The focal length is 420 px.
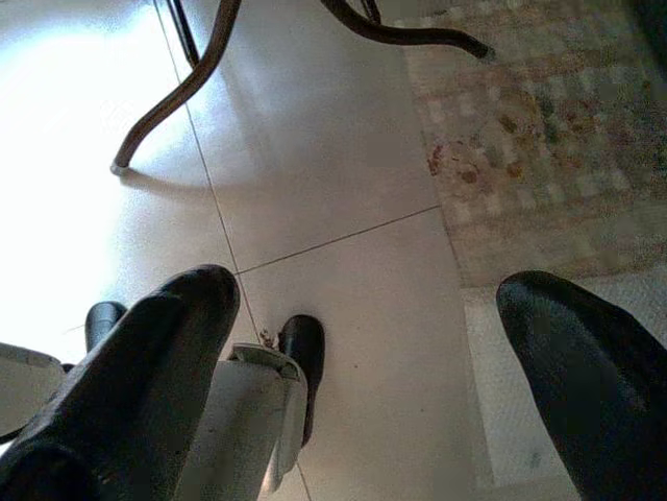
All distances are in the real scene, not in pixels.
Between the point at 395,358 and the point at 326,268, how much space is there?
173 mm

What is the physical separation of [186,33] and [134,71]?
0.184 metres

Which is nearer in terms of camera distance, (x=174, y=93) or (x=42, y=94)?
(x=174, y=93)

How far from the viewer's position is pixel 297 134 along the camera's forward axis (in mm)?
662

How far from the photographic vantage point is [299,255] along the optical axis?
2.128 feet

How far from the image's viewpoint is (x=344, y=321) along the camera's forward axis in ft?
2.111

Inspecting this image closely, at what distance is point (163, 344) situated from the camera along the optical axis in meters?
0.068

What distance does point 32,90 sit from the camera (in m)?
0.668

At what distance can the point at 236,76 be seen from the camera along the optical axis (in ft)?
2.190

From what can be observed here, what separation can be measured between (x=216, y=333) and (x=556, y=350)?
68 mm

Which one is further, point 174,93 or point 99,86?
point 99,86

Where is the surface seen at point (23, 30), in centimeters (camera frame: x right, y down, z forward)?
(-50.9, -35.5, 67.8)

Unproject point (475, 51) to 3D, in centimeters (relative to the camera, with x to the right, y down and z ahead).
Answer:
(22.5, -31.3, 66.4)

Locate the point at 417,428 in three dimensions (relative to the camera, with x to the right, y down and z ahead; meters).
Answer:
(0.126, 0.275, 0.636)

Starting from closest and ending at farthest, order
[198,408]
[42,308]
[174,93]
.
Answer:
[198,408] < [174,93] < [42,308]

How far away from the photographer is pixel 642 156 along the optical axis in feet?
2.218

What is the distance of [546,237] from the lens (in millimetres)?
661

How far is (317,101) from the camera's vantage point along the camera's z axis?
0.668m

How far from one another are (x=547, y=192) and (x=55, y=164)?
78.4 centimetres

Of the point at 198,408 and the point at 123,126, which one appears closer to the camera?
the point at 198,408

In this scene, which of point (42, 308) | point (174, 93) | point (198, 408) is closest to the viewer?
point (198, 408)

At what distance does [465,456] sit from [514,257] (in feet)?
1.035

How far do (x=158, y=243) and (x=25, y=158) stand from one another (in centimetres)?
25.8
